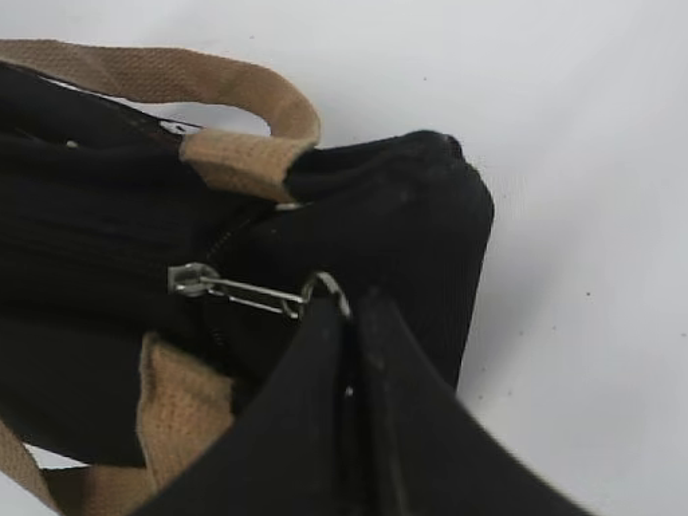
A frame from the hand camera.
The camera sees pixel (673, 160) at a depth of 310 mm.
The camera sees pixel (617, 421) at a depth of 300 mm.
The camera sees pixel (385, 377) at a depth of 91 mm.
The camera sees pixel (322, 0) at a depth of 347 mm.
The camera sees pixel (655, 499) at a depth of 294 mm.
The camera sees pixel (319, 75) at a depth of 342 mm.
